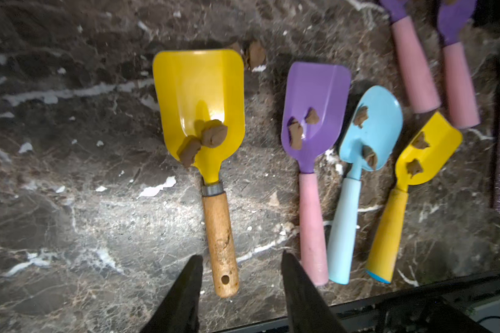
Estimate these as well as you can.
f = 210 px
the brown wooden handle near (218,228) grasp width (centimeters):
2.1
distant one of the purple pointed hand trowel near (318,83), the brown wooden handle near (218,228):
purple pointed hand trowel
